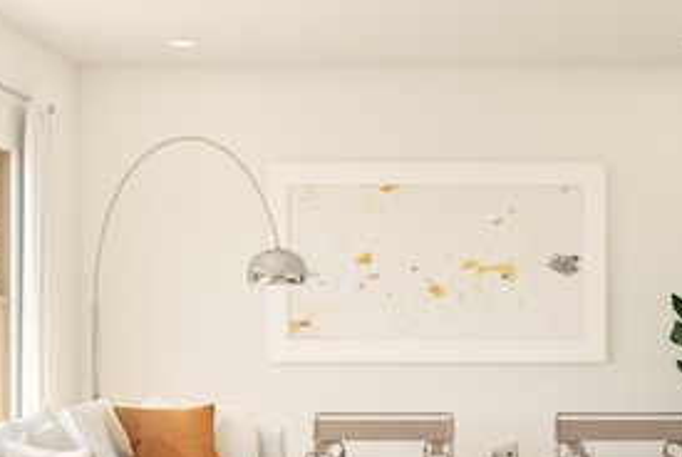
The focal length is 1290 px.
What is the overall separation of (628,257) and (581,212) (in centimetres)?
39

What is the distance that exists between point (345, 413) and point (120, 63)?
8.02ft

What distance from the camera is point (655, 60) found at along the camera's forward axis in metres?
7.50

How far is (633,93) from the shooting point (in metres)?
7.69

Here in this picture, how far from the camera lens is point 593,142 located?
7.70 meters

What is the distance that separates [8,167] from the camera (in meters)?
7.02

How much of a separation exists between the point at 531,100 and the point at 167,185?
2238 millimetres

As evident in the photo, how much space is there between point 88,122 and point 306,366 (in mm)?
1948

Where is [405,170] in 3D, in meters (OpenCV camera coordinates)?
(0.39, -0.34, 7.74)

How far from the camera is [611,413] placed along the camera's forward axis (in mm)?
7563

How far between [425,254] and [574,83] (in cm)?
135

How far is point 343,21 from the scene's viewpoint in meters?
6.57

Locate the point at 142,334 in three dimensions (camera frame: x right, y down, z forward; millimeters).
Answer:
(-1182, 636, 7861)

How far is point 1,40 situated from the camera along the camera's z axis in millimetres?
6716

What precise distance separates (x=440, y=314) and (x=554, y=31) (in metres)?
1.86

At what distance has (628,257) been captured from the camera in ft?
25.1

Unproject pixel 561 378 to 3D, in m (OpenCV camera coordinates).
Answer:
(1.31, 0.89, 7.60)

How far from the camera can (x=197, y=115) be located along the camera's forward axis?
7.90m
